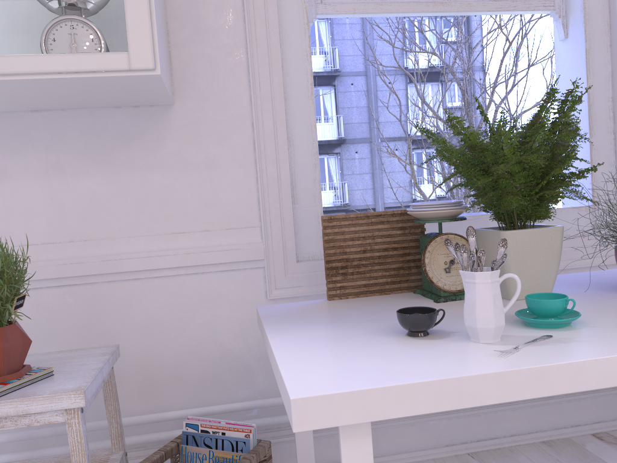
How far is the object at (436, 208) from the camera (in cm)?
143.3
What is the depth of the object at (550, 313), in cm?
106.3
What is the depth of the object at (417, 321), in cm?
105.4
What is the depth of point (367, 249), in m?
1.496
